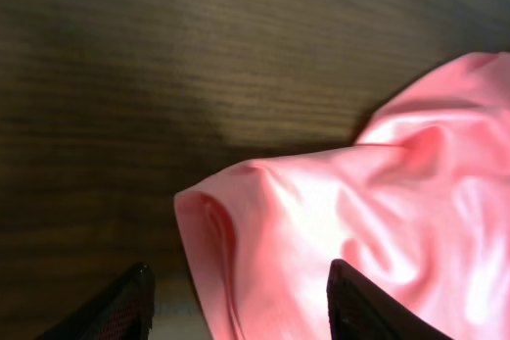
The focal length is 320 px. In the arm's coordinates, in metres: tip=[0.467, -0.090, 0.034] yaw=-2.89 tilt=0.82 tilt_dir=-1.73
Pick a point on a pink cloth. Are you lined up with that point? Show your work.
Pink cloth: pixel (415, 203)
Spot straight below the gripper: (198, 271)
Gap right in the picture: about 0.104 m
Gap up in the picture: about 0.031 m
Picture right, in the arm's axes = (cos(yaw), sin(yaw)) = (cos(-2.89), sin(-2.89)) = (-0.969, -0.249)
Picture up, in the arm's axes = (-sin(yaw), cos(yaw)) = (0.249, -0.969)
Move = gap right * picture right + gap up * picture up = 0.104 * (-0.969, -0.249) + 0.031 * (0.249, -0.969) = (-0.093, -0.056) m
Target = tip + move = (0.467, -0.090) + (-0.093, -0.056) = (0.374, -0.146) m
Distance to move = sqrt((-0.093)^2 + (-0.056)^2) = 0.109 m
Lined up (within 0.02 m)? 0.109 >= 0.02, so no
